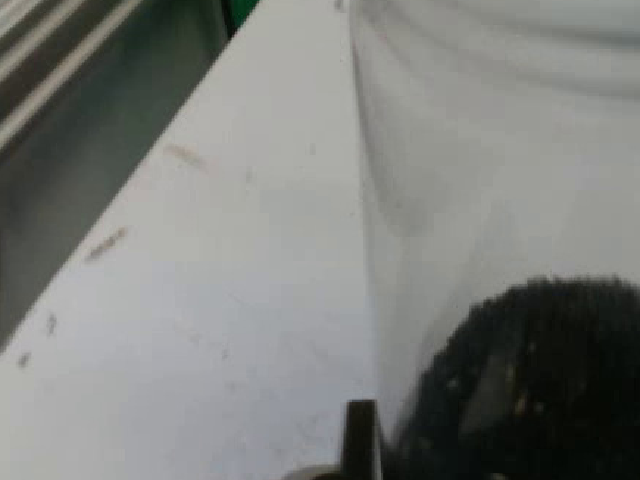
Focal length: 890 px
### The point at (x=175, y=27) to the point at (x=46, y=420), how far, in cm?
58.4 cm or so.

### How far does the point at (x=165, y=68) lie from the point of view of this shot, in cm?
79.9 cm, roughly.

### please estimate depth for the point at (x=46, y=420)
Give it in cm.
27.4 cm, roughly.

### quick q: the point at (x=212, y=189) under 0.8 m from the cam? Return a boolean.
True

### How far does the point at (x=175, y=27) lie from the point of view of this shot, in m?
Its depth is about 0.804 m.

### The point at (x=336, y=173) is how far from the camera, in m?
Maybe 0.350 m.

